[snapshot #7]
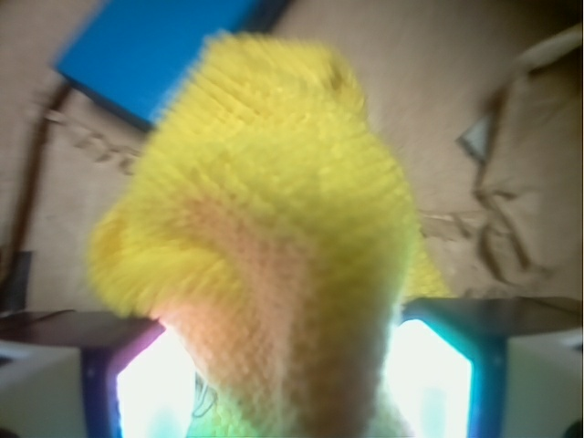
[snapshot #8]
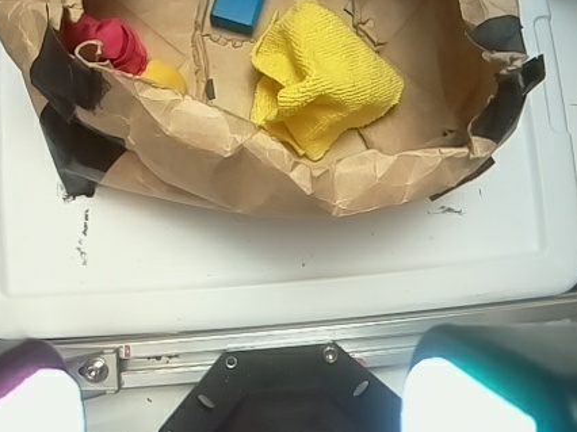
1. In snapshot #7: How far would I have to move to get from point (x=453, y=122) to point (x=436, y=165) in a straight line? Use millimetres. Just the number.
14
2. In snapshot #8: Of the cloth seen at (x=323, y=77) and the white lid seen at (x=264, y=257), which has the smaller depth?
cloth
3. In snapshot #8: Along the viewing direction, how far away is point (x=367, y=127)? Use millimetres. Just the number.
303
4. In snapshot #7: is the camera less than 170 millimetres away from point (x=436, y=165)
Yes.
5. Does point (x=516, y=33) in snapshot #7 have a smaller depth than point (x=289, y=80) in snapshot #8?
Yes.
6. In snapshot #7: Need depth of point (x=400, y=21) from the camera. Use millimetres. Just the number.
89
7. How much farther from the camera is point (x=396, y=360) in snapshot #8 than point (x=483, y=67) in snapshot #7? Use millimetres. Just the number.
224
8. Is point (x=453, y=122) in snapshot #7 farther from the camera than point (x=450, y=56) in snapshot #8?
No.
